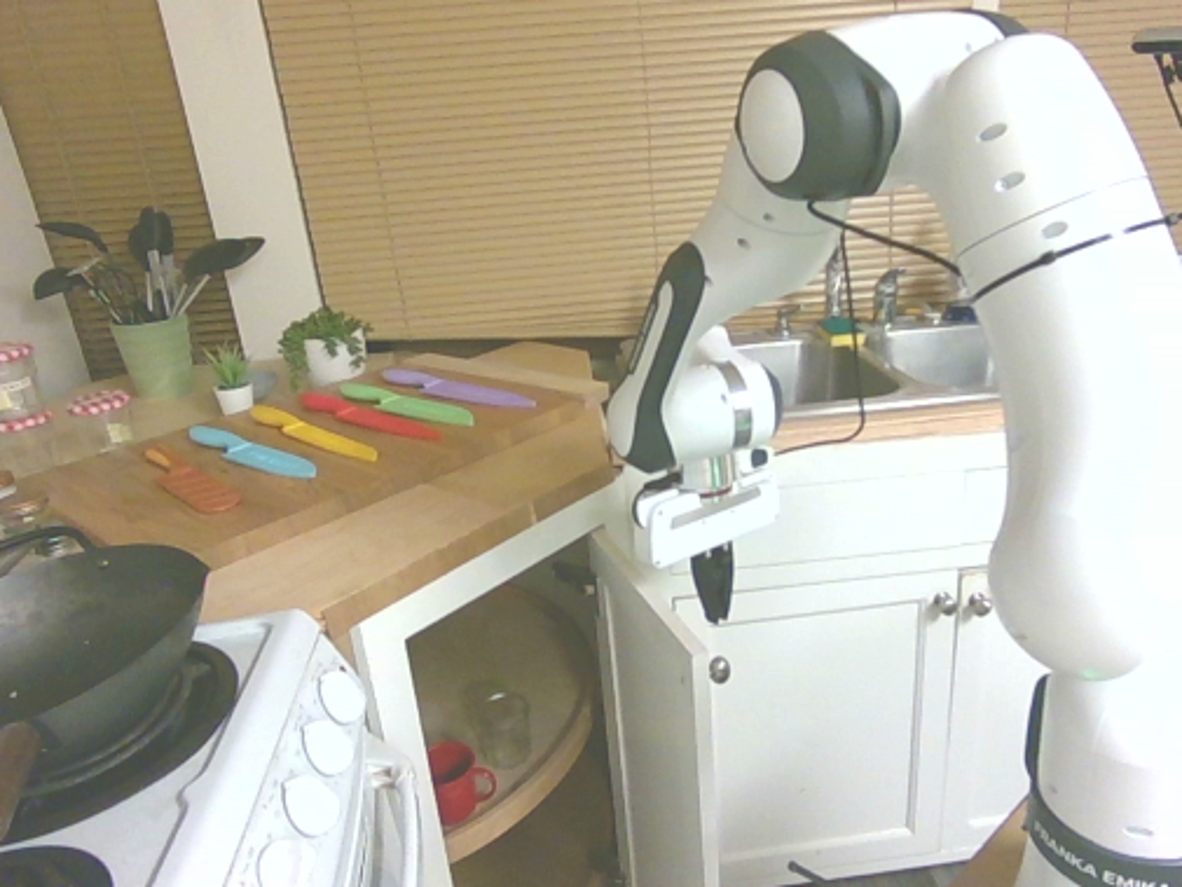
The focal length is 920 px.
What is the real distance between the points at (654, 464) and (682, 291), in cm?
19.0
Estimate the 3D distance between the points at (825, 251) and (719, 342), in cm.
23.4
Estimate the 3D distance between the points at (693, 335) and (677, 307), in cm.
3.1
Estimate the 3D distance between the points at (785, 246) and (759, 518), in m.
0.43
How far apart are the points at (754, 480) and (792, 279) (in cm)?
35.2
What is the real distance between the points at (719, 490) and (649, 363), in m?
0.24
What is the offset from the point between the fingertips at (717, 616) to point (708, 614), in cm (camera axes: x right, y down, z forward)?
-1.2, -0.3, -0.3
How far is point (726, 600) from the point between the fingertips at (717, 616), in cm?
2.6
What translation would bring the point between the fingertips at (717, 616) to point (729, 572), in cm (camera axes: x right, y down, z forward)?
1.3, -5.5, -1.5
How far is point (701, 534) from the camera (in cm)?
105.3
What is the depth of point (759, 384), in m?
0.92
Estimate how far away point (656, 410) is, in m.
0.87
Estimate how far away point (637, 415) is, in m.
0.88
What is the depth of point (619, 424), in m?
0.91
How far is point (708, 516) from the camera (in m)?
1.05
